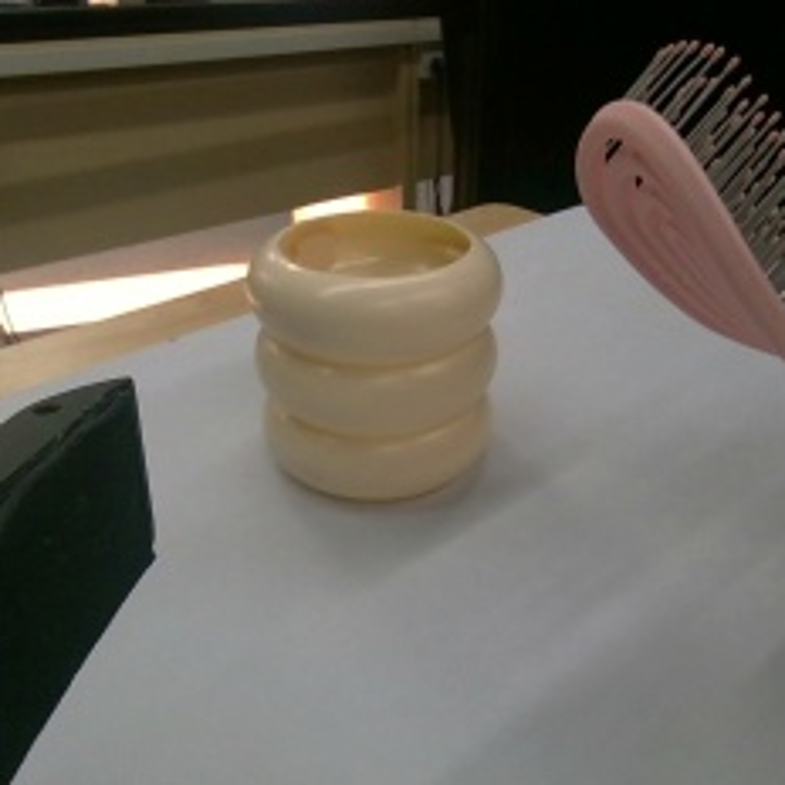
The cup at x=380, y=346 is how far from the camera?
Somewhere near 10.5 inches.

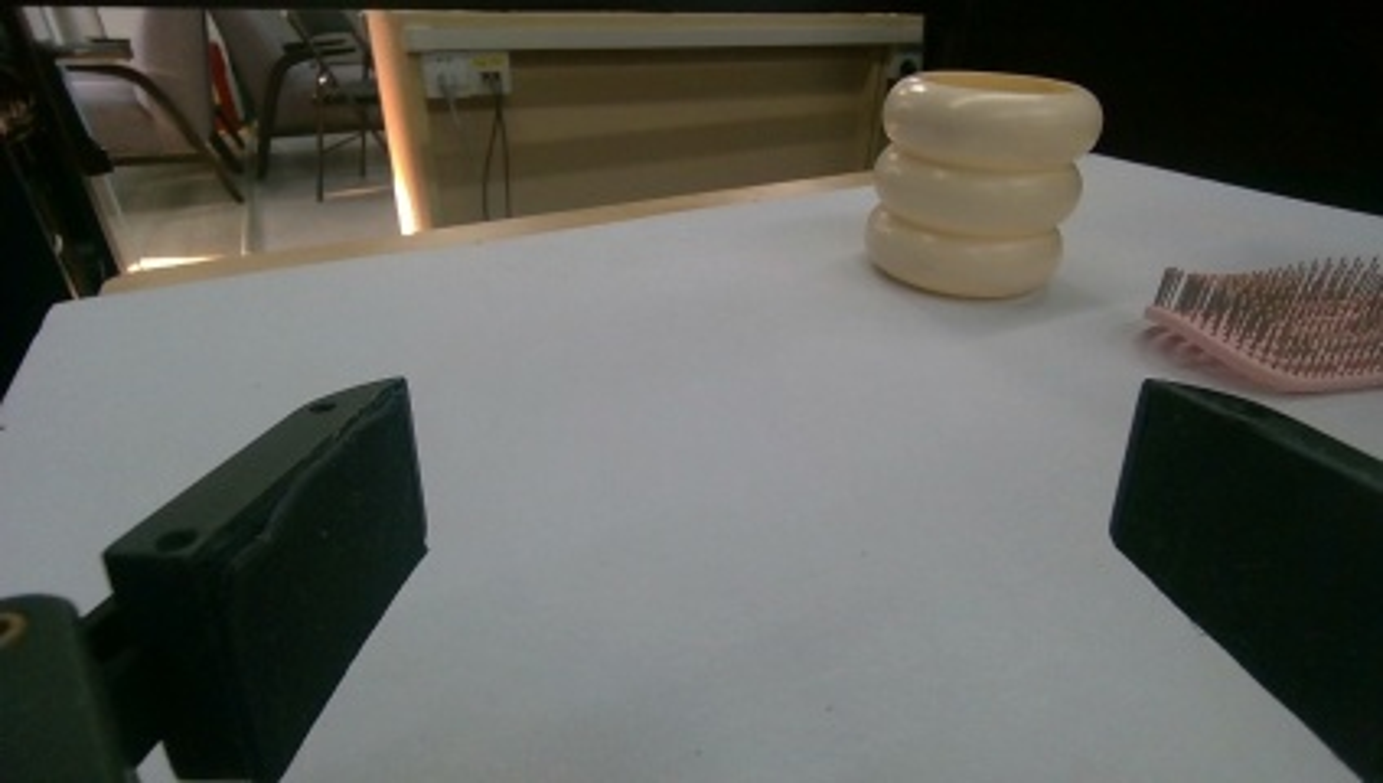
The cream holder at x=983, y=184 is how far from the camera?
Somewhere near 13.1 inches.

